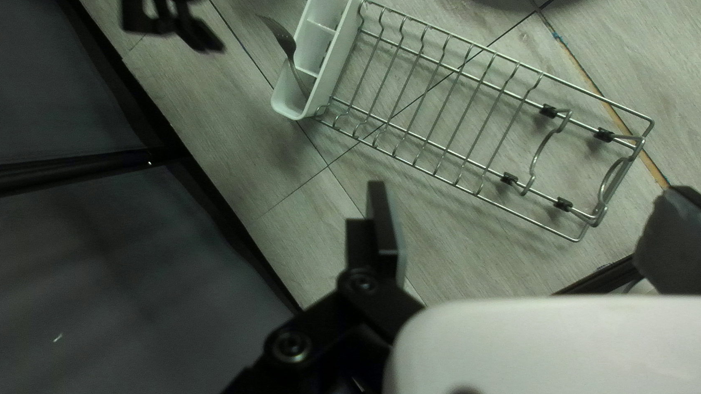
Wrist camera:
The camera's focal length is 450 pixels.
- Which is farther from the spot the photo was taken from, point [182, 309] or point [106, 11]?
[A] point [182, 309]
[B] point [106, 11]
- B
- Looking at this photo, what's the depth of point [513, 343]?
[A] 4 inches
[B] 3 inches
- B
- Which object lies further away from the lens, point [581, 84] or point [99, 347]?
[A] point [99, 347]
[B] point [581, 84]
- B
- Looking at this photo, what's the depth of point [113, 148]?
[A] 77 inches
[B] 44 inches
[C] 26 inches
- C
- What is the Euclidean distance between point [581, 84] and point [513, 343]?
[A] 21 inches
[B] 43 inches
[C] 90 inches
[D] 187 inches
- A
